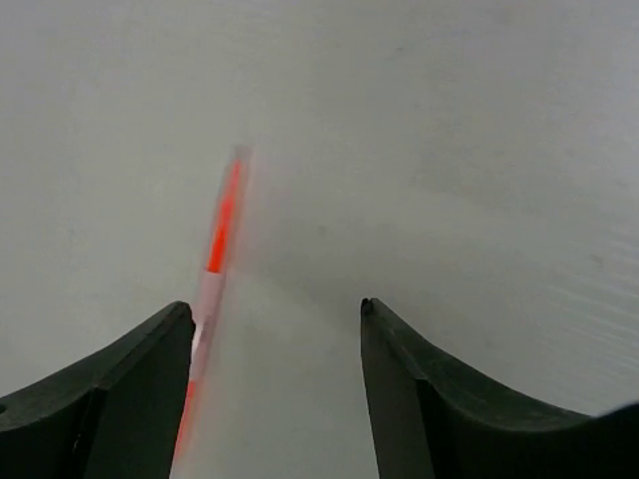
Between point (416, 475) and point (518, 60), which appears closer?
point (416, 475)

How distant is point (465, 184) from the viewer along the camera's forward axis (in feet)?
0.564

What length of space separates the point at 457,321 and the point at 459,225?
0.103 feet

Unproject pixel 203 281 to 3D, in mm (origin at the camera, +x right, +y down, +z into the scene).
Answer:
(-49, 18, 220)

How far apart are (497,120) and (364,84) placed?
0.047m

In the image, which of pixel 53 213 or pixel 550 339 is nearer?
pixel 550 339

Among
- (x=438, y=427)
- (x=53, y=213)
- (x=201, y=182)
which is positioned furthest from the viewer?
(x=53, y=213)

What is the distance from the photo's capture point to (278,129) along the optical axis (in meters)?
0.202

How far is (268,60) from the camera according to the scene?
0.666ft

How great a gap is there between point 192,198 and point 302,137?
5.7 centimetres

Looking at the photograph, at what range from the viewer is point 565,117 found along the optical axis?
0.159 m

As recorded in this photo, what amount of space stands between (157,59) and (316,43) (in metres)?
0.078

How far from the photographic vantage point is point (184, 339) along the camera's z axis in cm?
13.9

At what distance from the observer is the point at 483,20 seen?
16.8 cm

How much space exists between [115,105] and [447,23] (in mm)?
153

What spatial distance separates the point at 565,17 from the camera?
15.8 cm

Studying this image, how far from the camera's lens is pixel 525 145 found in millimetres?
164

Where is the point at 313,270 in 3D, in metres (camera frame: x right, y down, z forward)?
(-0.002, 0.012, 0.197)

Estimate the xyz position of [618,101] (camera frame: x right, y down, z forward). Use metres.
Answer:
(0.085, -0.039, 0.152)

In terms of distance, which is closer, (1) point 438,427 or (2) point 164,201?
(1) point 438,427

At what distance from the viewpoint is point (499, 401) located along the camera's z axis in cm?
7.8

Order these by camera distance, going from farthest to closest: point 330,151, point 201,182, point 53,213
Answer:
point 53,213 → point 201,182 → point 330,151

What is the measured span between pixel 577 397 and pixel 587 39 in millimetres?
105
